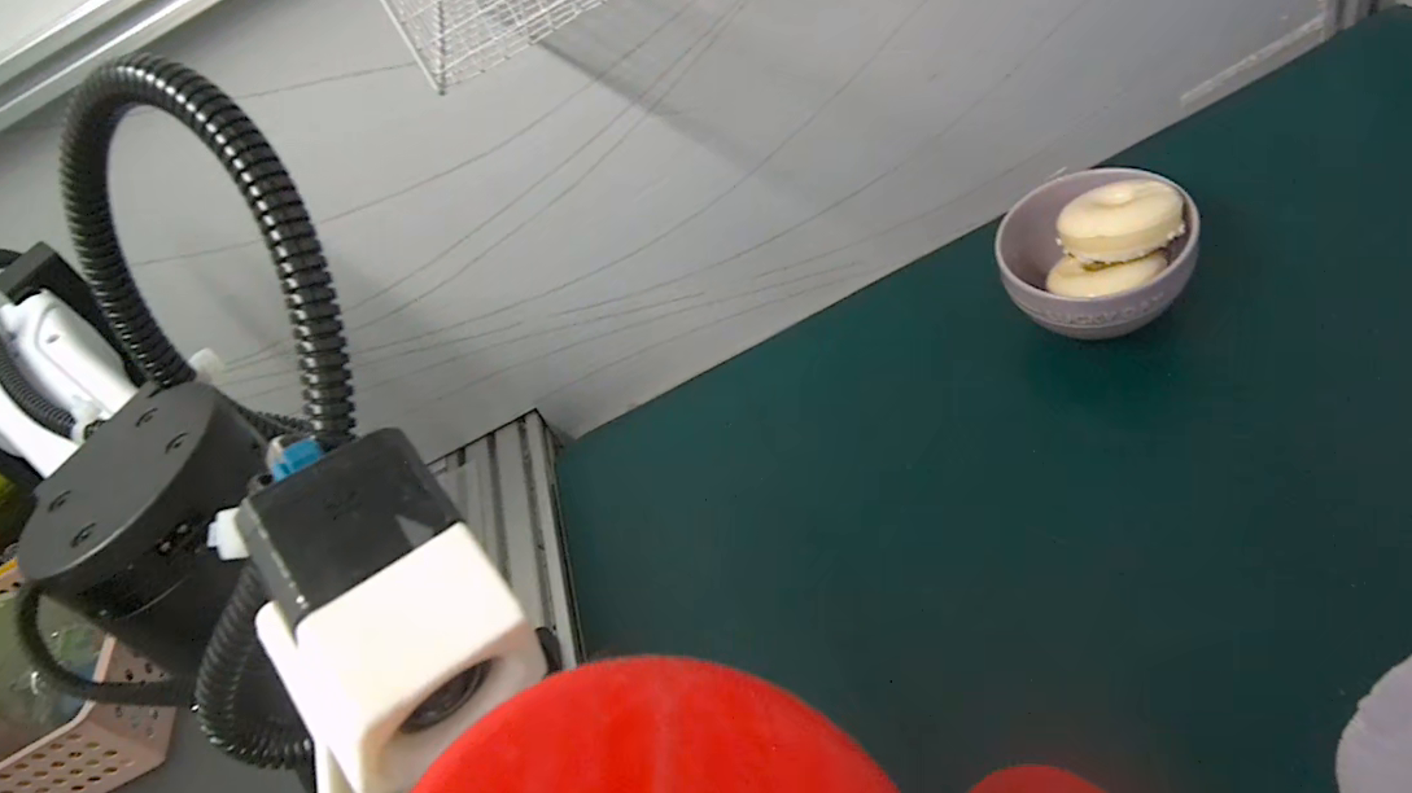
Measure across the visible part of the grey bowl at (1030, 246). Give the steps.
True span ≈ 11.4 cm
Edges: (1097, 169), (1097, 338)
Apparent span = 338 − 169 = 169 px
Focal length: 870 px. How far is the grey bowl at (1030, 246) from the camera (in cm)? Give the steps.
Depth = focal length × true span ÷ apparent span = 870 × 11.4 ÷ 169 = 58.7 cm
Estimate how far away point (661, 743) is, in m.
0.094
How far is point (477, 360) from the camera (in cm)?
74.4
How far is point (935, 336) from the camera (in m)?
0.642
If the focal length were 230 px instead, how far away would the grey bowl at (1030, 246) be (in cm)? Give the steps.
Depth = focal length × true span ÷ apparent span = 230 × 11.4 ÷ 169 = 15.5 cm
